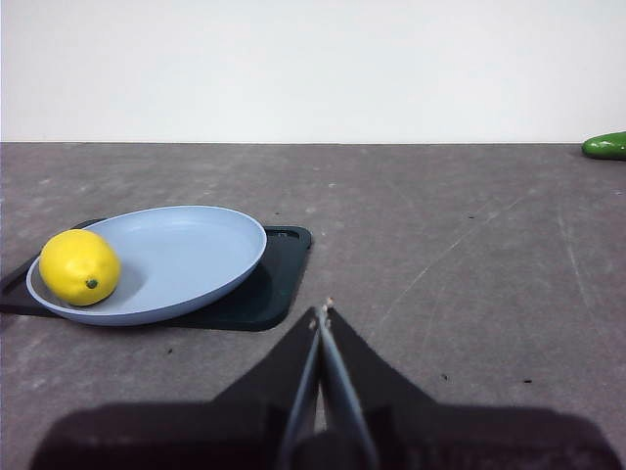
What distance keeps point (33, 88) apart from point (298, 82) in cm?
49.5

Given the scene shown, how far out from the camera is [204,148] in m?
0.785

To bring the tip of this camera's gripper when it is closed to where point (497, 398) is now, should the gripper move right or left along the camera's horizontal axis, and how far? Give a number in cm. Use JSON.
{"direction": "right", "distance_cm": 11.0}

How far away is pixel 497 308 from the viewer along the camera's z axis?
358mm

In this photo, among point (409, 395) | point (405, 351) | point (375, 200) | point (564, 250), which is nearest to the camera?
point (409, 395)

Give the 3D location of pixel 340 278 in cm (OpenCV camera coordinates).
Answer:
(1.8, 4.1, 40.5)

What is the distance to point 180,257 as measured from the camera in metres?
0.426

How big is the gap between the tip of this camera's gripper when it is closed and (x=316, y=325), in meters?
0.011

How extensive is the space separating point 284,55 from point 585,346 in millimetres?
619

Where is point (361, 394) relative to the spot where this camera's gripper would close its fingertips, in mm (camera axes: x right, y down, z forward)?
(7, 0, -41)

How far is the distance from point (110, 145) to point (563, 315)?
30.91 inches

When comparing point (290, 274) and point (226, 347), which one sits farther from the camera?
point (290, 274)

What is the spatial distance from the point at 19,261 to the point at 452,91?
65.1 cm

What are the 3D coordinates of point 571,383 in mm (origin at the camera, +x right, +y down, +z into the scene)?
(163, 97, 288)

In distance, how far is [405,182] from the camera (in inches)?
23.98

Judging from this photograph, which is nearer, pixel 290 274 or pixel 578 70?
pixel 290 274

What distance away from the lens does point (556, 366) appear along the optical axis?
11.87 inches

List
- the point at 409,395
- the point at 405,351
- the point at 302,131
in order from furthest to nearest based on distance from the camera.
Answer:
the point at 302,131 > the point at 405,351 > the point at 409,395

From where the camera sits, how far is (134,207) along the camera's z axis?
567 mm

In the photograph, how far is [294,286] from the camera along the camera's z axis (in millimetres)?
390

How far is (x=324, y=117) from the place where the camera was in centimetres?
77.6

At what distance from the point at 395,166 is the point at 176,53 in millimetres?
424

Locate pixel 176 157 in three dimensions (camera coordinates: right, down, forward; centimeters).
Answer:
(-24.2, -12.9, 74.2)

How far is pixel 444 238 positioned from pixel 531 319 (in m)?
0.139

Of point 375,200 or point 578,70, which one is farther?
point 578,70

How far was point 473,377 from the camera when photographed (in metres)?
0.295

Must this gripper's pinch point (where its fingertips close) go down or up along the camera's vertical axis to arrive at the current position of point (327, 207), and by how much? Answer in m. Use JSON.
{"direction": "up", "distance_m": 0.063}
